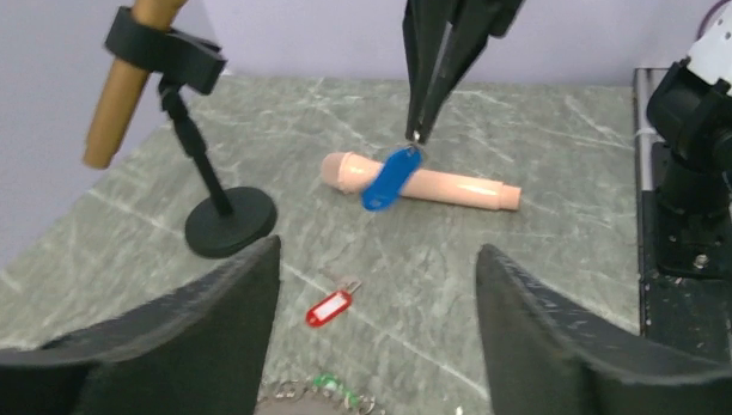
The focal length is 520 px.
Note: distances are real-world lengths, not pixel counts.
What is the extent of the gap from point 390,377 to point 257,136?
0.447m

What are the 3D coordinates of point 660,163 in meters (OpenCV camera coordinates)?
(0.335, -0.050, 0.563)

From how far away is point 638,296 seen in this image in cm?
45.2

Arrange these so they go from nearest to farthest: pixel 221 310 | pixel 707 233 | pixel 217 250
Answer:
pixel 221 310, pixel 707 233, pixel 217 250

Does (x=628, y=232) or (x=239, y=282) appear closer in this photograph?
(x=239, y=282)

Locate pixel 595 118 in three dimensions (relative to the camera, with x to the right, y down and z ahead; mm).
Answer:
(301, -116, 656)

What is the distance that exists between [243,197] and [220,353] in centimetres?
55.6

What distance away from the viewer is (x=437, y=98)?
260 millimetres

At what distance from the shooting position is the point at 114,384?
0.210 feet

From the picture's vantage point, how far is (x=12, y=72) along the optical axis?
0.631 meters

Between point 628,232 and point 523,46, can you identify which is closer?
point 628,232

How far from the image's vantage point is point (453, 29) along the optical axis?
9.60 inches

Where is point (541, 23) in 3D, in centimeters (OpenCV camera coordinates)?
(25.4, -26.7, 72.4)

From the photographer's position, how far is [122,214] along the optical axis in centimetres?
68.7

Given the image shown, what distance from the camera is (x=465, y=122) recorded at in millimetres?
703

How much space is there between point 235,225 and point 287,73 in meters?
0.436

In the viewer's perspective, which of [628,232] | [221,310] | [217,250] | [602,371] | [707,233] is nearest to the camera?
[602,371]

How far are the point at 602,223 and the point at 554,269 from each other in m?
0.083

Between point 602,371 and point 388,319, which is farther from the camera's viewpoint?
point 388,319

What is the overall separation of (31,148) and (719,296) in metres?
0.779

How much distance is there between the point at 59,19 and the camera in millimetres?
673

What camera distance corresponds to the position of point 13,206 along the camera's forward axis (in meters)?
0.658

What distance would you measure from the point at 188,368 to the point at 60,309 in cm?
58.1
